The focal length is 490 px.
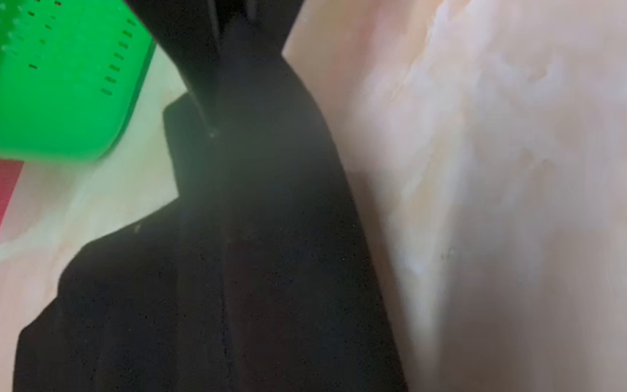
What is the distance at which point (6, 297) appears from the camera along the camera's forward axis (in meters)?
0.442

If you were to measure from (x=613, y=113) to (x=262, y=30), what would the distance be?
9.0cm

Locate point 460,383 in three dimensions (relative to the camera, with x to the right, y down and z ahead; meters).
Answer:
(0.038, 0.045, 0.125)

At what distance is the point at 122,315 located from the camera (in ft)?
0.726

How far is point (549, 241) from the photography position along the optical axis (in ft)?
0.372

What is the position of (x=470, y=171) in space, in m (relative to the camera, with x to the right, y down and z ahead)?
(0.046, -0.007, 0.138)

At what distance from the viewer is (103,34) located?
0.339 metres

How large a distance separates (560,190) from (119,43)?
30.5 cm

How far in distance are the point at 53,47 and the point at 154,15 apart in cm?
23.3

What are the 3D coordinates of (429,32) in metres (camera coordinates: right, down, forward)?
(0.041, -0.054, 0.167)

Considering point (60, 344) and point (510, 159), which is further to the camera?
point (60, 344)

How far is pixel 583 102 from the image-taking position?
0.114 metres

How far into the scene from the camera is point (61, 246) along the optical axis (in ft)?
1.264

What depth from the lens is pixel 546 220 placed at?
0.116 metres

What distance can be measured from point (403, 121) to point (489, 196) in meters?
0.046

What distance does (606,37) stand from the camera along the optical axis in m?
0.113

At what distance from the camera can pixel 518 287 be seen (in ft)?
0.386

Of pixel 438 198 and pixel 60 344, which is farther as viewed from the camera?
pixel 60 344

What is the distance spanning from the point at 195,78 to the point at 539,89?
91 millimetres
